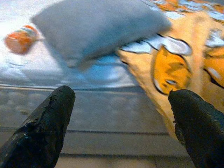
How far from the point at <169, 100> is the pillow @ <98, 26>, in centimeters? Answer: Around 29.2 centimetres
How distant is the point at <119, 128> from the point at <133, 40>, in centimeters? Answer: Around 33.7 centimetres
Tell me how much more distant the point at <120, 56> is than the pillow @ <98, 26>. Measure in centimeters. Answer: Around 7.6 centimetres
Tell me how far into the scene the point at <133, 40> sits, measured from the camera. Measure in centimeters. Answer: Around 44.4 centimetres
